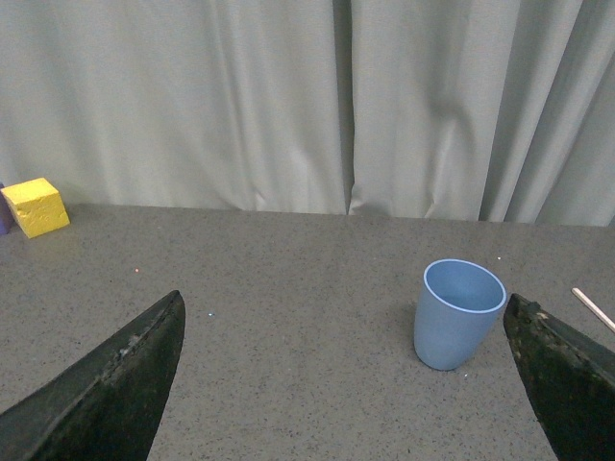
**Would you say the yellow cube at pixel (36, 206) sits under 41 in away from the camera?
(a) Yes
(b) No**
(a)

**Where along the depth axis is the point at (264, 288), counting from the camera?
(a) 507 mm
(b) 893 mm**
(a)

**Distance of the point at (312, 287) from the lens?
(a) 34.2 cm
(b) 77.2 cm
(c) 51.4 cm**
(c)

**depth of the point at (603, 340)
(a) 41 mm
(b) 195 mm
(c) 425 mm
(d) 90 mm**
(c)

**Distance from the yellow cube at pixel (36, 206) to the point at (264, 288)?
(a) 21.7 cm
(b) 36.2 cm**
(b)

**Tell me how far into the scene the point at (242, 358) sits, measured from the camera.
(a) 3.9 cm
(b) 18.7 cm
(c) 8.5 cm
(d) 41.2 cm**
(d)

